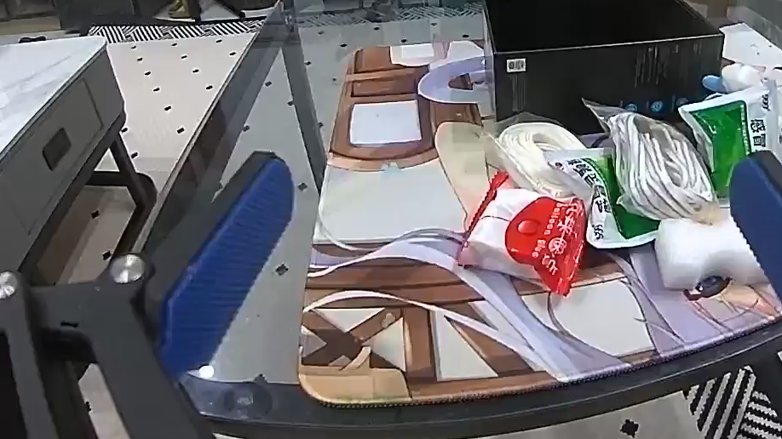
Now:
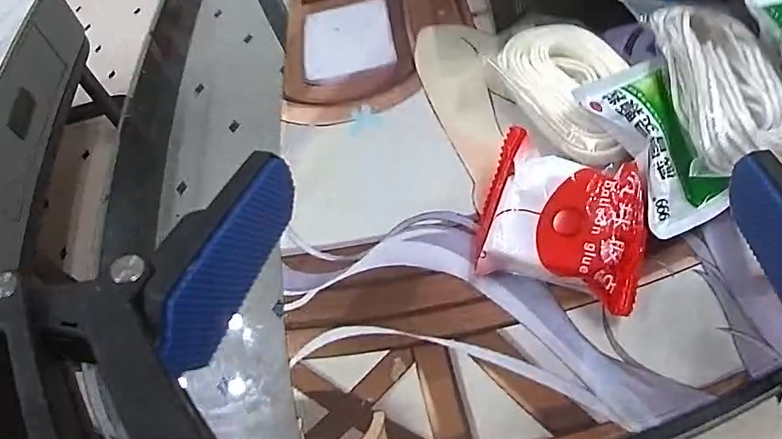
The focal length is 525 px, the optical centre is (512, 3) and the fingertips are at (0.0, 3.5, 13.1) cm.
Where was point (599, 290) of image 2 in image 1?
[545, 275]
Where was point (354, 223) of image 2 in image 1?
[373, 229]
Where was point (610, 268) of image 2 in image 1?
[554, 255]
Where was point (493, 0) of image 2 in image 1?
[498, 108]
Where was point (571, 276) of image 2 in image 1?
[526, 263]
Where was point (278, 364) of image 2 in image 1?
[292, 312]
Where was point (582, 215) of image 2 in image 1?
[539, 223]
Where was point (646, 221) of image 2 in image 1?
[585, 236]
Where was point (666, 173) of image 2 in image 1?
[604, 208]
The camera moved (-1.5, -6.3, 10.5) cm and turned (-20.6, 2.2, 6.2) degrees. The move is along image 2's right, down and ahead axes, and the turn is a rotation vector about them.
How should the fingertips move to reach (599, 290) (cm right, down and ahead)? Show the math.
In image 1: (545, 275)
Lens distortion: large, but it mostly cancels out here
Corrected for the turn = (545, 275) rotated by (20.6, -2.2, -6.2) degrees = (539, 62)
Parallax in y = 62 − 290 = -228 px
Pixels from centre = 62 − 3 = 59 px
Depth = (focal length × move down − pixels from centre × move ahead) / parallax = (525 × (-6.3) − 59 × 10.5) / (-228) = (-3307.5 − 619.5) / (-228) = -3927 / (-228) = 17.2 cm
Right of the camera ≈ 3.2 cm
Down from the camera ≈ 10.7 cm
Offset = (right, down, depth) − fingertips = (3.2, 10.7, 17.2) − (0.0, 3.5, 13.1) = (3.2, 7.2, 4.1) cm
Between the fingers? no
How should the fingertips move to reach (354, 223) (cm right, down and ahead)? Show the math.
In image 1: (373, 229)
Lens distortion: large, but it mostly cancels out here
Corrected for the turn = (373, 229) rotated by (20.6, -2.2, -6.2) degrees = (378, 42)
Parallax in y = 42 − 223 = -181 px
Pixels from centre = 42 − 3 = 39 px
Depth = (focal length × move down − pixels from centre × move ahead) / parallax = (525 × (-6.3) − 39 × 10.5) / (-181) = (-3307.5 − 409.5) / (-181) = -3717 / (-181) = 20.5 cm
Right of the camera ≈ -6.8 cm
Down from the camera ≈ 9.6 cm
Offset = (right, down, depth) − fingertips = (-6.8, 9.6, 20.5) − (0.0, 3.5, 13.1) = (-6.8, 6.1, 7.4) cm
Between the fingers? no
